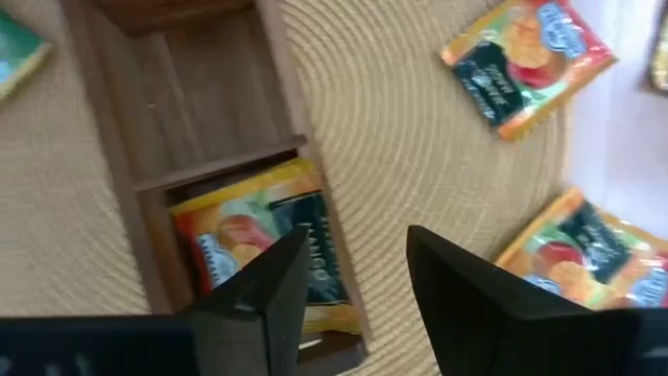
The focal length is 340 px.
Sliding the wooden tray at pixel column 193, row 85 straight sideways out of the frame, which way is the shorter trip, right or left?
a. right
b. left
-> b
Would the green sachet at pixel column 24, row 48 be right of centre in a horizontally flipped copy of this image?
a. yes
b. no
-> a
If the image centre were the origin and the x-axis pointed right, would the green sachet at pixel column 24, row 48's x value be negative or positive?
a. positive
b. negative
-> b
